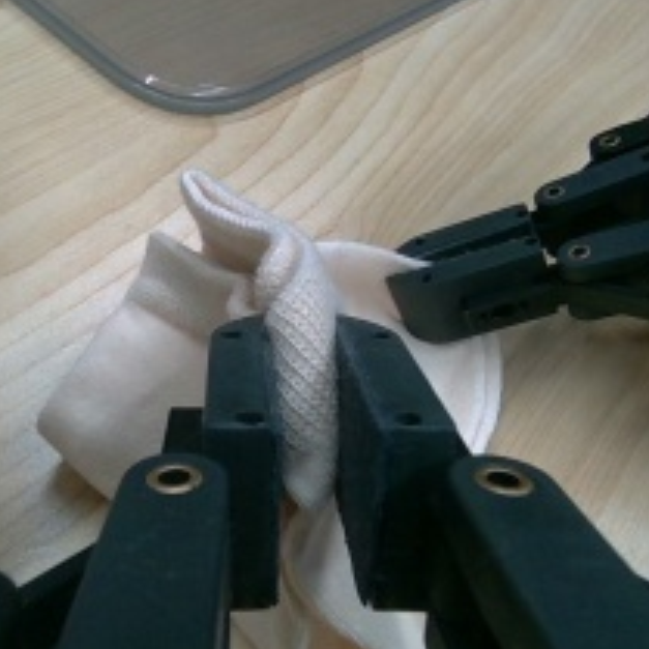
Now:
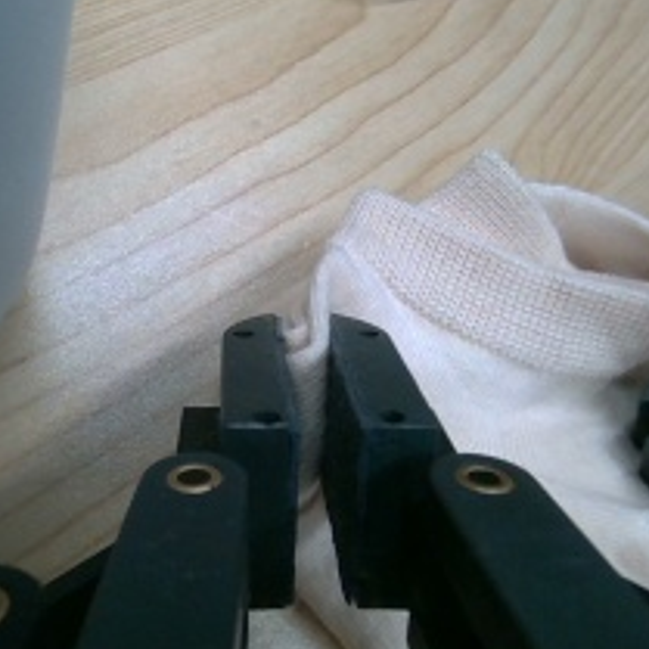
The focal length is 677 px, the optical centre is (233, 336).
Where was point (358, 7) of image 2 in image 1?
[211, 129]
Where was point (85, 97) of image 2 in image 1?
[1, 226]
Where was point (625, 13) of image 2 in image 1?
[439, 98]
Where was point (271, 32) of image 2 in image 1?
[141, 158]
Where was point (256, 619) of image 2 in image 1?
hidden
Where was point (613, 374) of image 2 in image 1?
hidden
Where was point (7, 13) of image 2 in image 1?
out of view
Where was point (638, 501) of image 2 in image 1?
hidden
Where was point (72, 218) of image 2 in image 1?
out of view
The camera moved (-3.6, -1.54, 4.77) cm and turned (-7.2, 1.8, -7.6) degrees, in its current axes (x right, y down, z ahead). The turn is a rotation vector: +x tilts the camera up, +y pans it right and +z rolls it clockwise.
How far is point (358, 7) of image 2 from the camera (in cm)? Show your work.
Match in image 1: (211, 129)
Lens distortion: small
Without the rotation = (211, 129) rotated by (7.2, -1.8, 7.6) degrees = (223, 29)
Disparity in x = 223 − 358 = -135 px
Pixels from centre = 223 − 233 = -10 px
Depth = (focal length × move right − pixels from centre × move ahead) ÷ disparity = (677 × (-3.6) − (-10) × 4.77) ÷ (-135) = (-2437.2 − (-47.7)) ÷ (-135) = -2389.5 ÷ (-135) = 17.7 cm
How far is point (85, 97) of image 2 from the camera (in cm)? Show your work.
Match in image 1: (1, 226)
Lens distortion: small
Without the rotation = (1, 226) rotated by (7.2, -1.8, 7.6) degrees = (-8, 102)
Disparity in x = -8 − 85 = -93 px
Pixels from centre = -8 − 233 = -241 px
Depth = (focal length × move right − pixels from centre × move ahead) ÷ disparity = (677 × (-3.6) − (-241) × 4.77) ÷ (-93) = (-2437.2 − (-1149.57)) ÷ (-93) = -1287.63 ÷ (-93) = 13.8 cm
